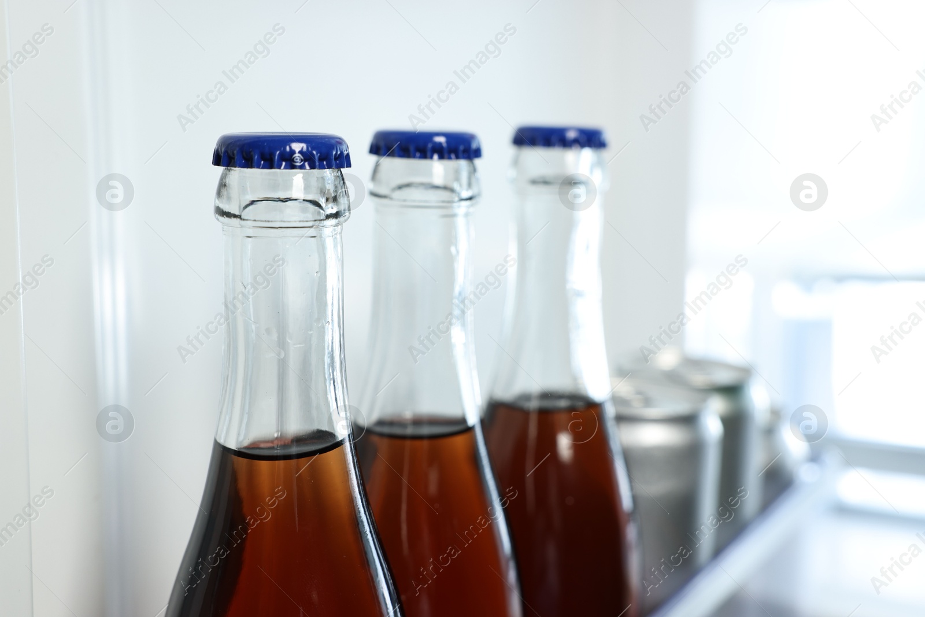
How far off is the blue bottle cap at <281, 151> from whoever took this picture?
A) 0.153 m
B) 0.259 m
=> B
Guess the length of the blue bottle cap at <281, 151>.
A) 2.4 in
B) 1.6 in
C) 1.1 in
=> C
